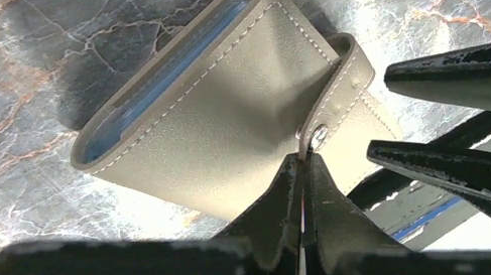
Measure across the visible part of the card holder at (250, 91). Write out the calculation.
Physical span ~ 7.7 cm
Edge pixels: (169, 200), (346, 35)
Span in pixels = sqrt((346 - 169)**2 + (200 - 35)**2) = 242 px
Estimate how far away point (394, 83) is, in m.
0.121
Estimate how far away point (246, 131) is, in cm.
13.3
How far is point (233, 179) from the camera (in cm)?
14.3
